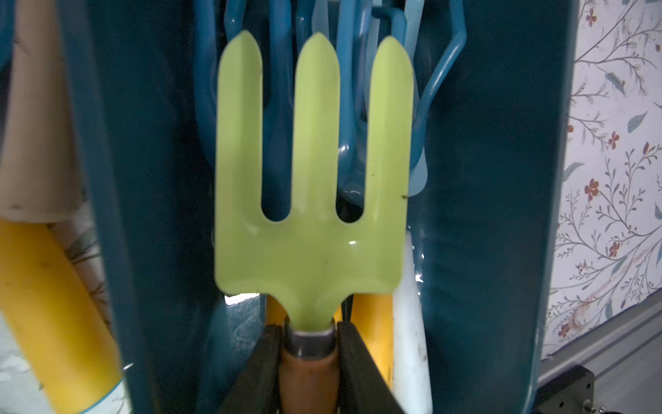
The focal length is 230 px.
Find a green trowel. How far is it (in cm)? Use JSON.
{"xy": [309, 259], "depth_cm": 8.0}
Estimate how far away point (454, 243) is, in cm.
14.0
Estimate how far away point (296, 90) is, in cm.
8.2
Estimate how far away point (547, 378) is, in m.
0.221
